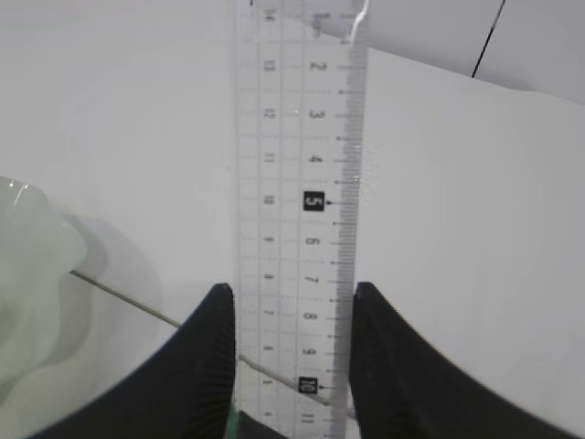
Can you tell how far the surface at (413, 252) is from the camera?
about 39.5 centimeters
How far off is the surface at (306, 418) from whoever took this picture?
about 12.4 centimeters
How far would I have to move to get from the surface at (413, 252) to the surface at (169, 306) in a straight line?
about 20.9 centimeters
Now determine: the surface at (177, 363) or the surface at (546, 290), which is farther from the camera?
the surface at (546, 290)
